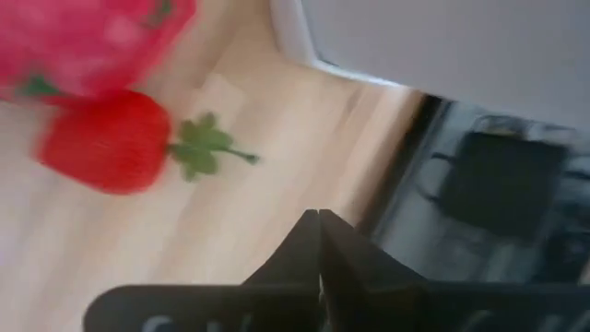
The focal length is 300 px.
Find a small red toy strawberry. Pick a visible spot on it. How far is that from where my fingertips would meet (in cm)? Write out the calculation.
Where the fingertips would meet: at (322, 218), depth ≈ 10.9 cm
Small red toy strawberry: at (105, 147), depth ≈ 9.7 cm
Forward = object depth - fingertip depth = 9.7 - 10.9 = -1.2 cm
Right of the fingertips ≈ -7.2 cm
Down from the fingertips ≈ -2.5 cm
Distance = sqrt(forward^2 + right^2 + down^2) = sqrt((-1.2)^2 + (-7.2)^2 + (-2.5)^2) = 7.7 cm
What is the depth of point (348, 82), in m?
0.194
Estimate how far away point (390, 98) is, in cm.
22.2
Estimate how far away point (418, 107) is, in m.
0.244
